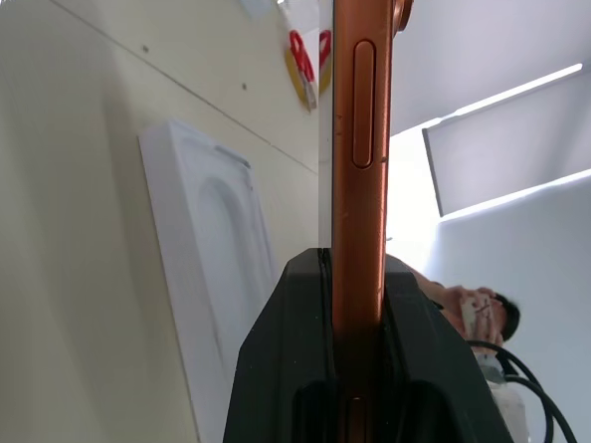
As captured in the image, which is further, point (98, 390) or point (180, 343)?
point (180, 343)

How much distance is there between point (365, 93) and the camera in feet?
0.21

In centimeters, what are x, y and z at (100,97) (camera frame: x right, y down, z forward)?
(-9.3, -5.9, 18.8)

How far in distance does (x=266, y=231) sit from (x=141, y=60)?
5.63 inches

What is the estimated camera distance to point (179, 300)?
191 mm

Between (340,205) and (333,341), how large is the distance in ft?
0.08

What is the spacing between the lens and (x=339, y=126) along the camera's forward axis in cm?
6.6

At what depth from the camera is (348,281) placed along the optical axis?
67 millimetres

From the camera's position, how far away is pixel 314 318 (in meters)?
0.07

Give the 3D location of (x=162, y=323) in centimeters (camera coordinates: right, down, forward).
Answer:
(-6.0, 4.6, 17.6)

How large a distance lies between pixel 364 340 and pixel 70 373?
10.6cm

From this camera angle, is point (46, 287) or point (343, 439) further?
point (46, 287)

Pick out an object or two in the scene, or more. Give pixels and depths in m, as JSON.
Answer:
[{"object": "phone", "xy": [359, 136], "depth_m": 0.066}]

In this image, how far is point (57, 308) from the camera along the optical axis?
0.429ft

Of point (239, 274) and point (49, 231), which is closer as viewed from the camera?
point (49, 231)

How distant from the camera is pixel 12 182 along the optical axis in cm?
13.2

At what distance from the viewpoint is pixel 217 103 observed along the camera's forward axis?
1.030ft

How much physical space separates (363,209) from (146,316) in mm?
135
